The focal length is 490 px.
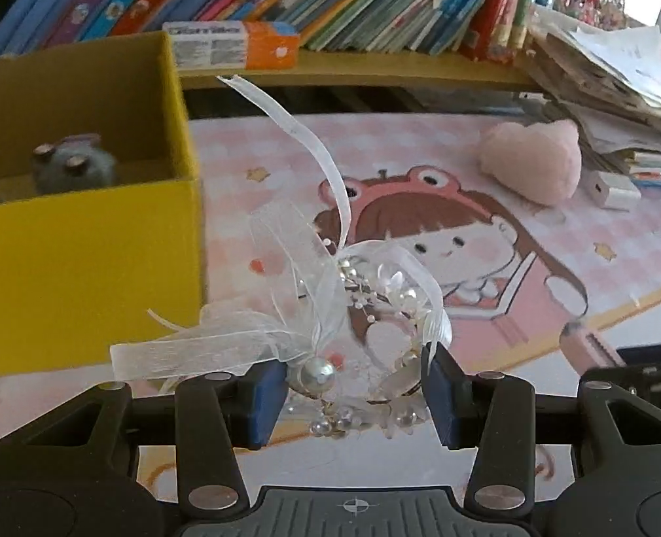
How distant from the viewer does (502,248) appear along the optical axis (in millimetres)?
391

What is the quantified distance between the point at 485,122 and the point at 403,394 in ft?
1.702

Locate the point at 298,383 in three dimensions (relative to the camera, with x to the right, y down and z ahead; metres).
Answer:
(-0.009, 0.032, 0.135)

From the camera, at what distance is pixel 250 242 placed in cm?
35.2

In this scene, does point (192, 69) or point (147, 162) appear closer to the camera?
point (147, 162)

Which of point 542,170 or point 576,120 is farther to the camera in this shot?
point 576,120

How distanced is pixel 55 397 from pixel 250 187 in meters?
0.232

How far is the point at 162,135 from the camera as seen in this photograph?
388 millimetres

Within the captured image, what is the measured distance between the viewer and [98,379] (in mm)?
251

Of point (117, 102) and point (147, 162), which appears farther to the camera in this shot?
point (147, 162)

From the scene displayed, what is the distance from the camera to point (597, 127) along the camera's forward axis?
491 mm

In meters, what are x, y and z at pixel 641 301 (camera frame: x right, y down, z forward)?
(0.272, 0.033, 0.367)

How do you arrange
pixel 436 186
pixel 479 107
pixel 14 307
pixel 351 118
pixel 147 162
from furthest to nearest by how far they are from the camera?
pixel 479 107 > pixel 351 118 > pixel 436 186 > pixel 147 162 > pixel 14 307

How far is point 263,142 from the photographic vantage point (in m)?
0.454

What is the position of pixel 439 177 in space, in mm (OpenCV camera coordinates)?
(105, -87, 458)

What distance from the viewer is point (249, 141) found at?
452 mm

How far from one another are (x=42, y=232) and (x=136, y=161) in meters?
0.231

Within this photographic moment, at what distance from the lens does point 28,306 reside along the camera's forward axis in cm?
20.9

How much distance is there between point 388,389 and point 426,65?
551 mm

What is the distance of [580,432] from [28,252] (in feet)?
0.706

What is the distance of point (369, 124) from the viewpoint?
1.692 feet

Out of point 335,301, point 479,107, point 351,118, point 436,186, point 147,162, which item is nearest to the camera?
point 335,301

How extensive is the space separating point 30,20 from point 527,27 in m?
0.640
